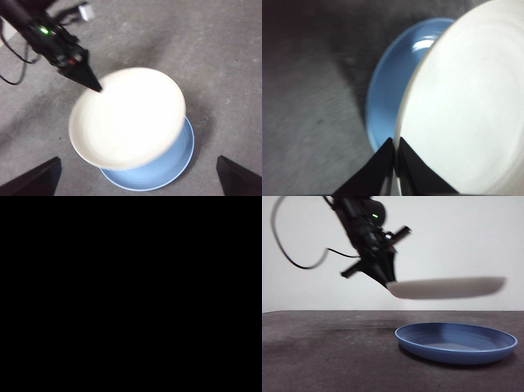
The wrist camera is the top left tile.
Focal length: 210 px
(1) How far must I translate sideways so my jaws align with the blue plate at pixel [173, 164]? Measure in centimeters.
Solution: Best guess: 6.5 centimeters to the right.
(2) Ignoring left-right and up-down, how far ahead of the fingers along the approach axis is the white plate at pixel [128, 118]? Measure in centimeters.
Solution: Around 24.6 centimeters forward.
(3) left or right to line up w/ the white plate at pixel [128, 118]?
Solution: Hmm, left.
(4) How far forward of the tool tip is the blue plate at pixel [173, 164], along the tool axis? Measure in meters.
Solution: Around 0.237 meters forward.
